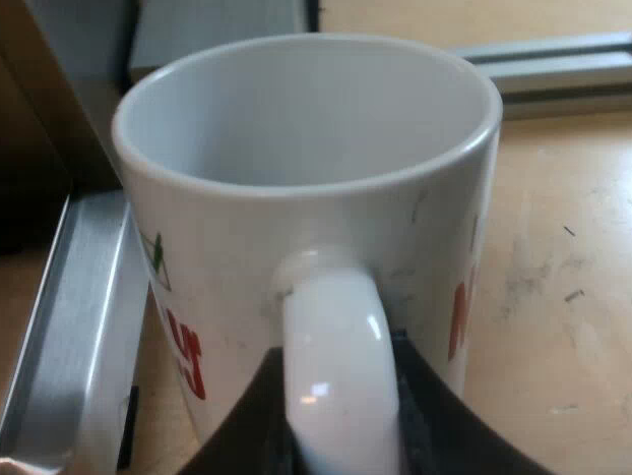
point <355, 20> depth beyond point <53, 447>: 0.235 m.
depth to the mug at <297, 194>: 0.106 m.
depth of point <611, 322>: 0.270 m.
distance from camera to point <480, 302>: 0.283 m.
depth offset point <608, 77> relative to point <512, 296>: 0.056 m.
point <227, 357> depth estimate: 0.134 m.
